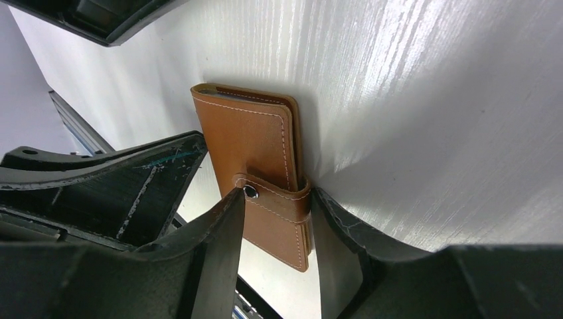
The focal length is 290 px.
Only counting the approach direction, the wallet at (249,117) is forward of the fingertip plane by 1 inch.
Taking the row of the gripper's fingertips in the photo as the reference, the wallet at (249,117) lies above it.
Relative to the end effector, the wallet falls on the left.
